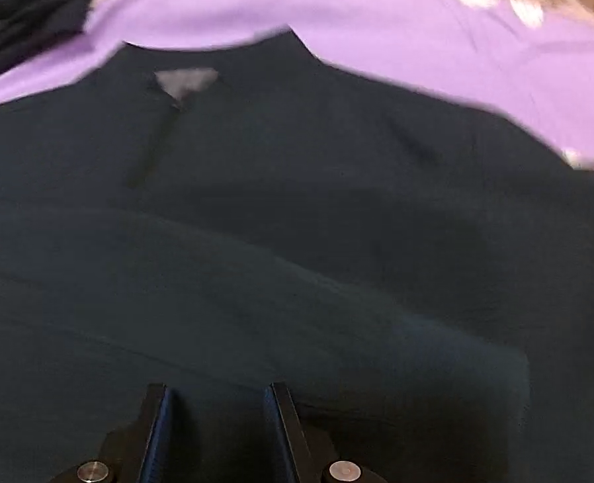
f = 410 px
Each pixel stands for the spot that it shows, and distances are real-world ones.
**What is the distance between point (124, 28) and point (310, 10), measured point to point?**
Point (310, 10) lies at a distance from point (124, 28) of about 19.3 centimetres.

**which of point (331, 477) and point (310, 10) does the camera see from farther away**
Between point (331, 477) and point (310, 10), the greater distance from the camera belongs to point (310, 10).

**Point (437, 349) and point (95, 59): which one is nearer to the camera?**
Depth-wise, of point (437, 349) and point (95, 59), the nearer is point (437, 349).

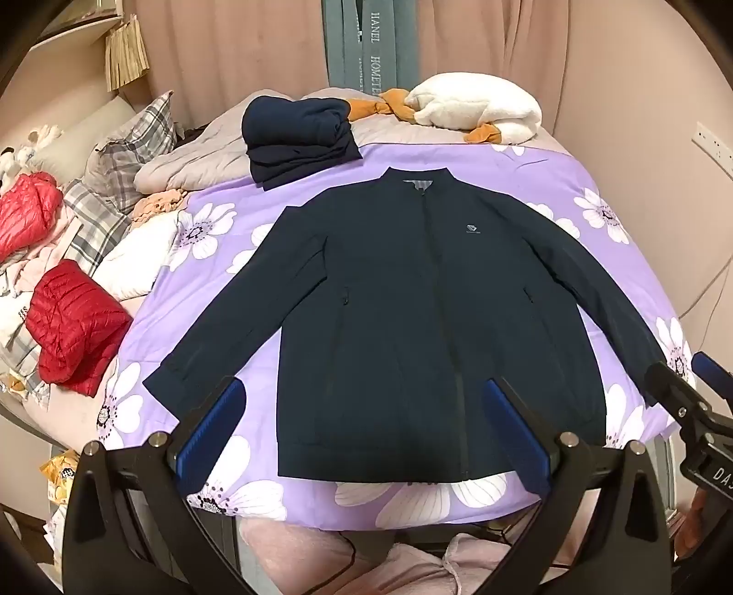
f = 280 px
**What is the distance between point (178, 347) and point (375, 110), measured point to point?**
Point (375, 110) lies at a distance from point (178, 347) of about 100.6 centimetres.

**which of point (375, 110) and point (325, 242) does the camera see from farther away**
Between point (375, 110) and point (325, 242), the greater distance from the camera belongs to point (375, 110).

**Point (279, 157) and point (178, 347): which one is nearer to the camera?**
Depth-wise, of point (279, 157) and point (178, 347), the nearer is point (178, 347).

